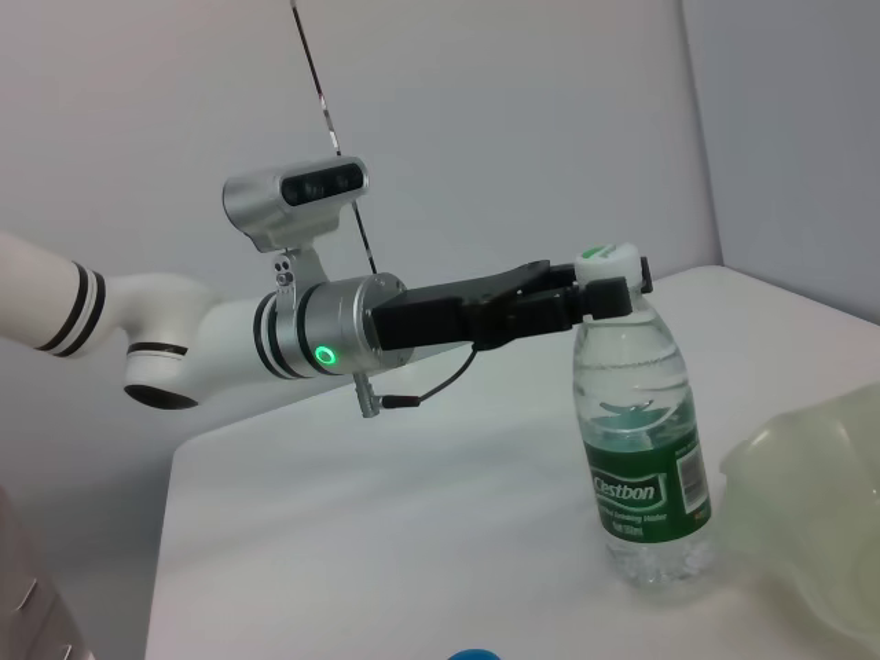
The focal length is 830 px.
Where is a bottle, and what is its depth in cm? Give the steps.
Pixel: (634, 399)
Opposite edges: (603, 247), (670, 583)
Size in the image = √((670 − 603)² + (583 − 247)²) = 343 px
Actual size ≈ 18.4 cm
Depth = focal length × actual size ÷ size in the image = 830 × 18.4 ÷ 343 = 44.5 cm
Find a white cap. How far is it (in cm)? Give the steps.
Pixel: (602, 261)
Opposite edges: (574, 266), (640, 266)
Size in the image = 640 − 574 = 66 px
Actual size ≈ 3.1 cm
Depth = focal length × actual size ÷ size in the image = 830 × 3.1 ÷ 66 = 39.0 cm
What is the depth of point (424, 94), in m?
0.80
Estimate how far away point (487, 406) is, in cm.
69.0
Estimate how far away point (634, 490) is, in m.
0.43
